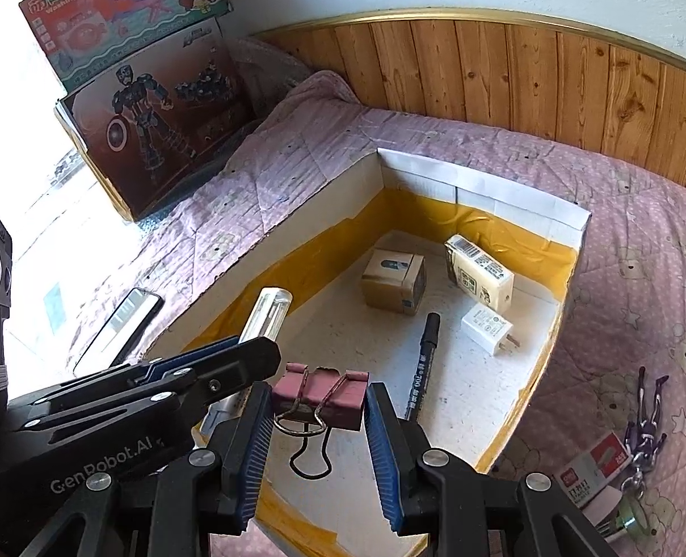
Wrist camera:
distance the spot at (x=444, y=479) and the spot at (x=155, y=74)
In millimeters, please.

~827 mm

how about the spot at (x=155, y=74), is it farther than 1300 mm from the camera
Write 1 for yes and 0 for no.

0

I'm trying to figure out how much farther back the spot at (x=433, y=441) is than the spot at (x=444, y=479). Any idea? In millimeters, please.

184 mm behind.

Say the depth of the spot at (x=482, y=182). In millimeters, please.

Its depth is about 282 mm.

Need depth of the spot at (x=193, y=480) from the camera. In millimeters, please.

It's about 64 mm away.

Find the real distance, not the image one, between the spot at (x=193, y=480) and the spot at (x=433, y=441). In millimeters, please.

Around 233 mm.

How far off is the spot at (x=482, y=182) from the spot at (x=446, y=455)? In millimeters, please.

Just about 260 mm.

